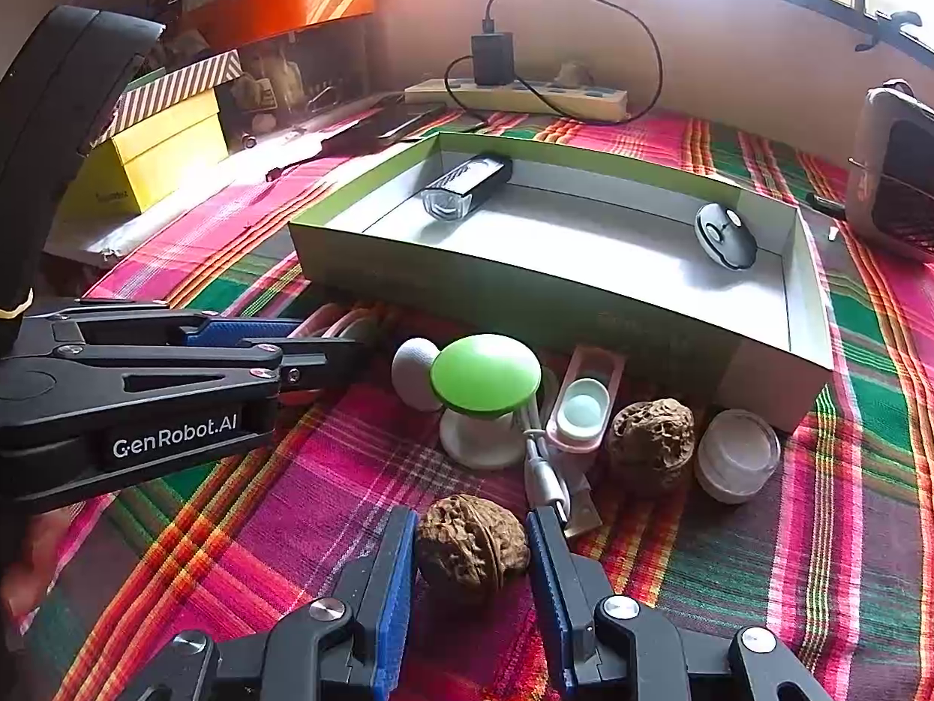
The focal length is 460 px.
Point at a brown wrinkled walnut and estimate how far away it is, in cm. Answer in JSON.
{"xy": [472, 543], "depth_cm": 10.3}
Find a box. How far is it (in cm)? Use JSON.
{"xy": [584, 252], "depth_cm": 22.6}
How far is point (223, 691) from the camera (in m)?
0.06
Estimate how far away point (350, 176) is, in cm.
32.7
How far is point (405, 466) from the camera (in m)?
0.15
